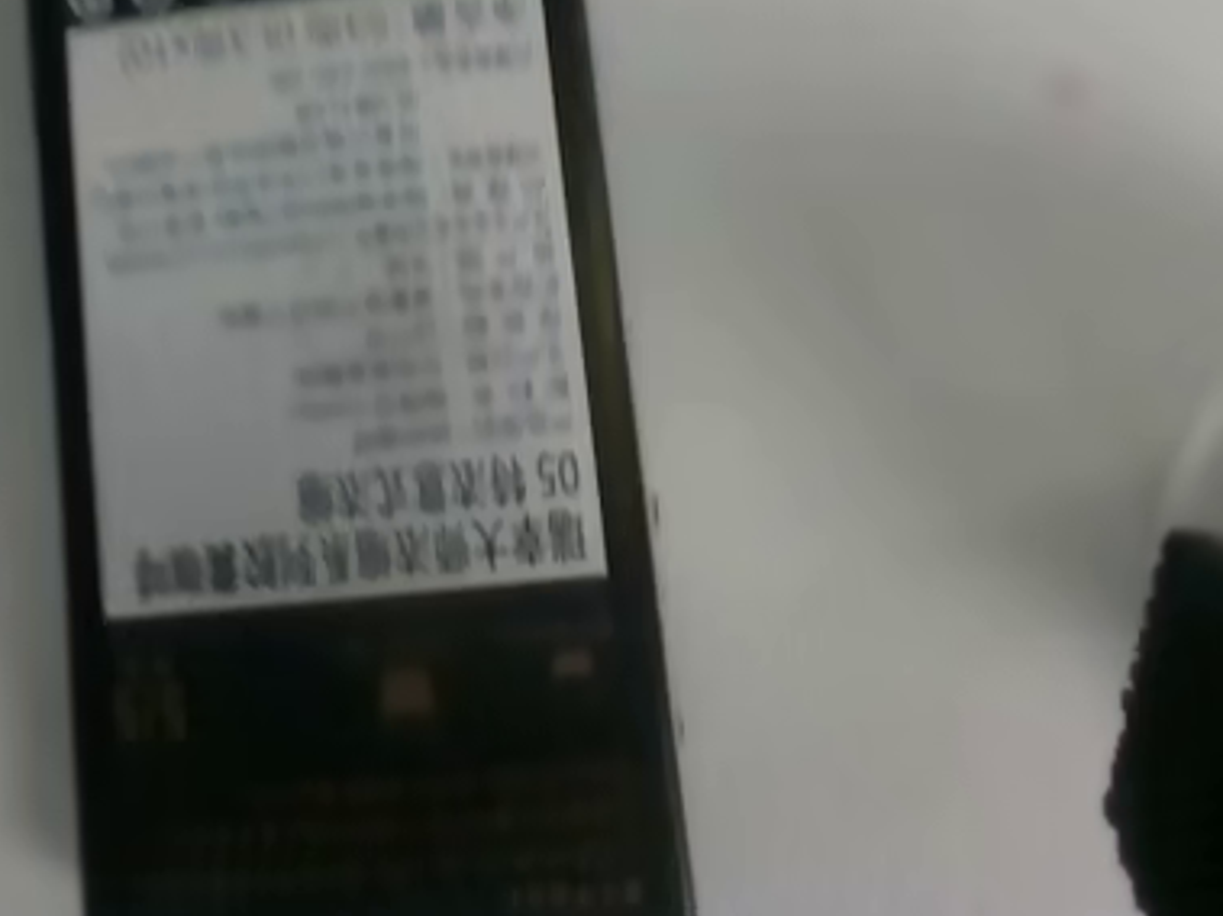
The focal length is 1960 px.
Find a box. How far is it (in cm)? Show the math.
Position in the image: (330, 349)
Opposite edges: (53, 344), (619, 305)
Apparent size = √((619 − 53)² + (344 − 305)²) = 567 px
Real size ≈ 6.4 cm
Distance = focal length × real size ÷ apparent size = 1960 × 6.4 ÷ 567 = 22.1 cm
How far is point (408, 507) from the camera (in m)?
0.213
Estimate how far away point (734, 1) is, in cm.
25.8
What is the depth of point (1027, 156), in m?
0.251
